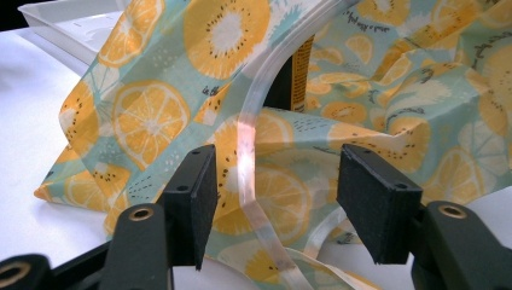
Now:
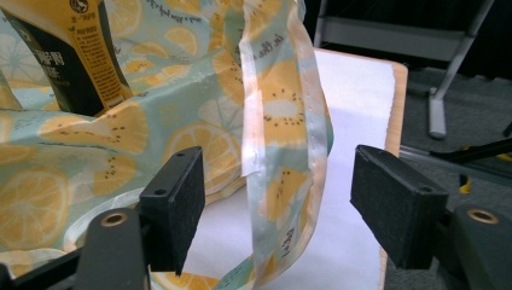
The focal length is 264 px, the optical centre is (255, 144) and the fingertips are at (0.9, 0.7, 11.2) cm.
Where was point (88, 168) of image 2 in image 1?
[322, 174]
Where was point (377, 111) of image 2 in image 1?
out of view
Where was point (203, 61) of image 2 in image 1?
[457, 79]
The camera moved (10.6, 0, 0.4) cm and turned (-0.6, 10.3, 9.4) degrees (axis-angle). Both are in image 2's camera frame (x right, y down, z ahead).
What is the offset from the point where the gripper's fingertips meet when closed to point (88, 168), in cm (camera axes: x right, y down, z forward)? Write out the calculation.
Same point in image 1: (322, 174)
Lens distortion: small
Corrected for the turn = (322, 174) rotated by (0.6, -10.3, -9.4) degrees = (277, 163)
Shift in x = 277 - 88 = 189 px
Pixels from centre = 277 - 255 = 22 px
Depth = (focal length · move right - pixels from centre · move ahead) / shift = (264 · 10.6 - 22 · 0.4) / 189 = (2798.4 - 8.8) / 189 = 2789.6 / 189 = 14.8 cm
Right of the camera = (x - centre x) · depth / focal length = (88 - 255) · 14.8 / 264 = -9.4 cm
Down from the camera = (y - centre y) · depth / focal length = (168 - 144) · 14.8 / 264 = 1.3 cm
From the fingertips = (right, down, depth) - fingertips = (-9.4, 1.3, 14.8) - (0.9, 0.7, 11.2) = (-10.3, 0.6, 3.6) cm
Between the fingers? no
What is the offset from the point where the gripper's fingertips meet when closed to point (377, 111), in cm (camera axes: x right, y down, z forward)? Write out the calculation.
Same point in image 1: out of view, so can't triangulate
Estimated depth ≈ 28.5 cm
Right of the camera = (x - centre x) · depth / focal length = (377 - 255) · 28.5 / 264 = 13.2 cm
Down from the camera = (y - centre y) · depth / focal length = (111 - 144) · 28.5 / 264 = -3.6 cm
From the fingertips = (right, down, depth) - fingertips = (13.2, -3.6, 28.5) - (0.9, 0.7, 11.2) = (12.3, -4.3, 17.3) cm
Between the fingers? no
